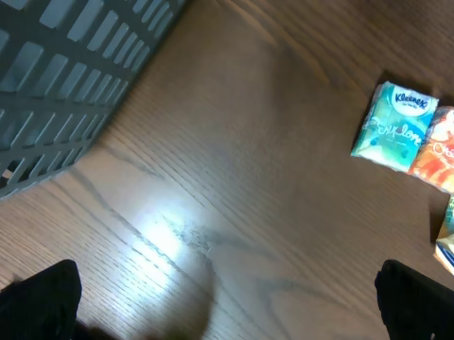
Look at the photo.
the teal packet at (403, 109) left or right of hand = right
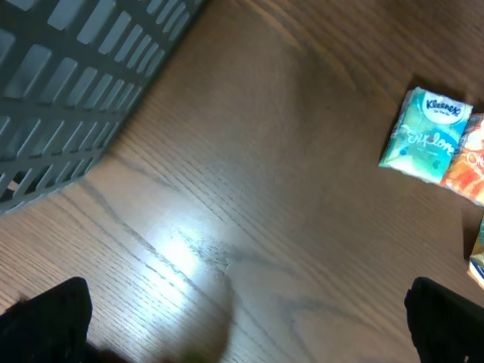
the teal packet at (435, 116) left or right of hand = right
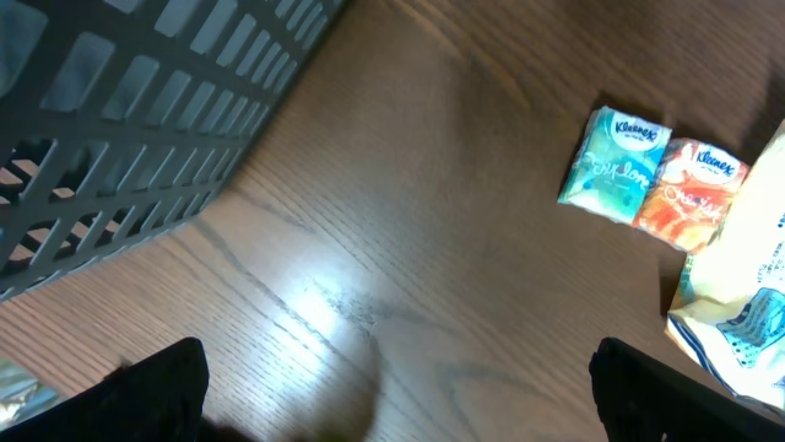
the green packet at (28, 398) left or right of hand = left
